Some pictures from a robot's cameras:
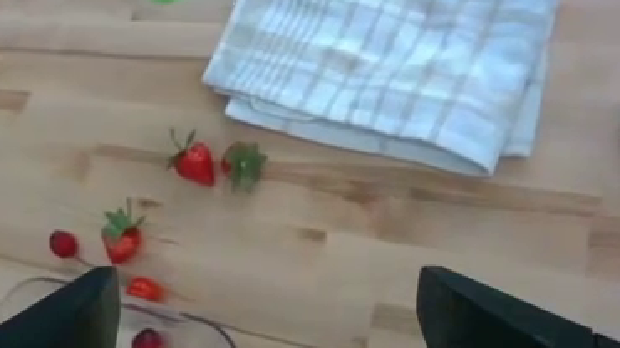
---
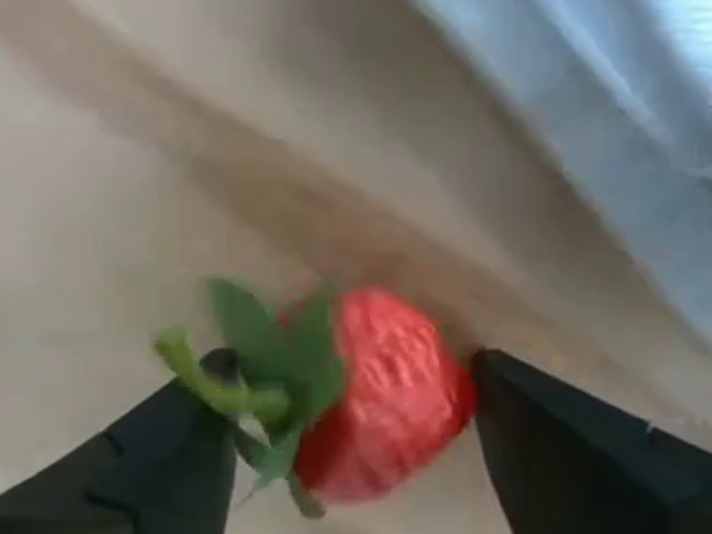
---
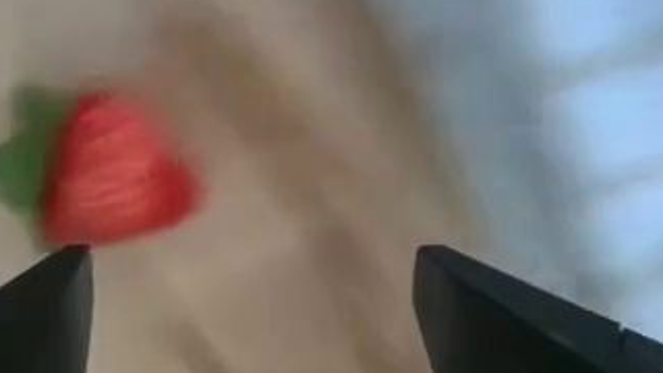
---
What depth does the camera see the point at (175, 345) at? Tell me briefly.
0.168 meters from the camera.

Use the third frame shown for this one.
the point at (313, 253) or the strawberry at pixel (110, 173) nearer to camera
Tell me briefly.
The strawberry at pixel (110, 173) is the nearer one.

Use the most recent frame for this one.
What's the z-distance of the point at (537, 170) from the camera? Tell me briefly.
Roughly 0.143 meters from the viewpoint.

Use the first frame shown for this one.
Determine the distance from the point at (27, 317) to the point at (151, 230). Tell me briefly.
It's about 0.377 meters.

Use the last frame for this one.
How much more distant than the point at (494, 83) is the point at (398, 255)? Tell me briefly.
I'd say 0.025 meters.

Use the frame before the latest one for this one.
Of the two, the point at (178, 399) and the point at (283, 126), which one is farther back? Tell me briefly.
I think the point at (283, 126).

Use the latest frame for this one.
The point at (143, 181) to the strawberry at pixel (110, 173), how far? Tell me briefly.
Straight line: 0.007 meters.

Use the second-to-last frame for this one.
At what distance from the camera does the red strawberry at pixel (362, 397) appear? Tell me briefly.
0.097 meters, roughly.

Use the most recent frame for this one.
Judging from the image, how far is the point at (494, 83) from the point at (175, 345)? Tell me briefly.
Estimated: 0.097 meters.

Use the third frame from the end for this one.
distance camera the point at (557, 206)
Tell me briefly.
Its depth is about 0.402 meters.

